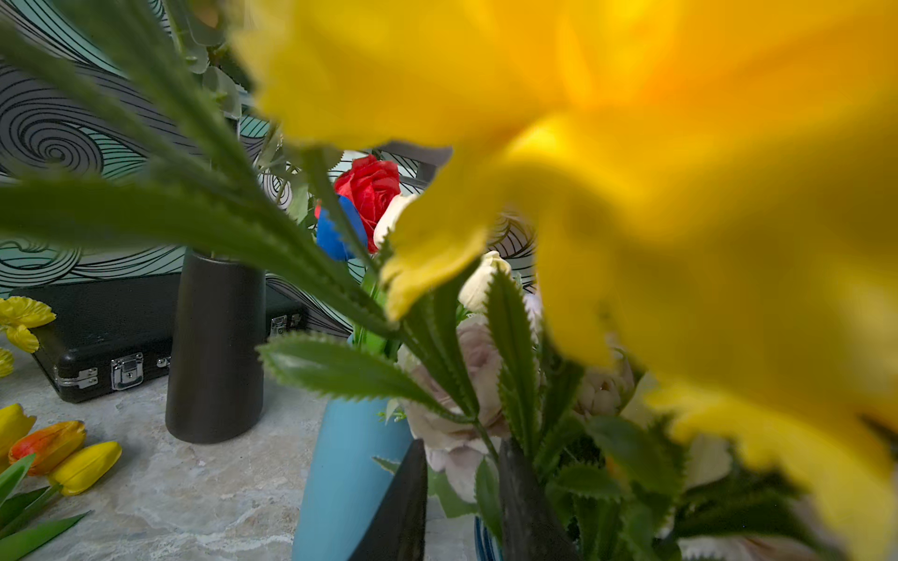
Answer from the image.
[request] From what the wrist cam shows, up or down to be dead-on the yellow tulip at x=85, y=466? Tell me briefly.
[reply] Shift down, then it points at the yellow tulip at x=85, y=466.
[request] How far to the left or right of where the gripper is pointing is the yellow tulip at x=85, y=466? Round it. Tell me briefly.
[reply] Something like 14 inches to the left.
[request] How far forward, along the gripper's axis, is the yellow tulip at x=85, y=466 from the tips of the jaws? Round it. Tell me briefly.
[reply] Approximately 5 inches.
